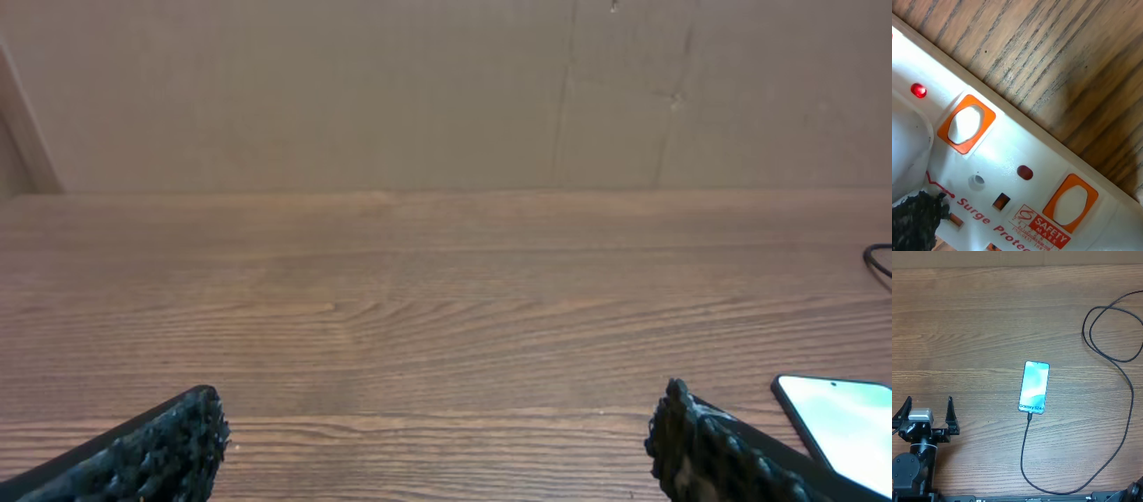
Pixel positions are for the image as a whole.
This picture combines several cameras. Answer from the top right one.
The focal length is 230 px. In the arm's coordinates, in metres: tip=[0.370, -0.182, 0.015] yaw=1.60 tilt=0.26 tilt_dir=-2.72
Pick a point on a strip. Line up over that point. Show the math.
Strip: at (1029, 160)
Where the gripper would land: (1047, 207)
Error right in the picture ≈ -0.007 m
Error up in the picture ≈ 0.019 m
Picture right, in the arm's axes = (cos(yaw), sin(yaw)) = (cos(1.60), sin(1.60)) = (-0.029, 1.000)
Picture up, in the arm's axes = (-sin(yaw), cos(yaw)) = (-1.000, -0.029)
Move = error right · picture right + error up · picture up = -0.007 · (-0.029, 1.000) + 0.019 · (-1.000, -0.029) = (-0.019, -0.008) m
New position = tip + move = (0.370, -0.182) + (-0.019, -0.008) = (0.351, -0.190) m
Distance to move = √((-0.019)² + (-0.008)²) = 0.021 m
Lined up before the move (within 0.02 m)? 0.021 ≥ 0.02, so no
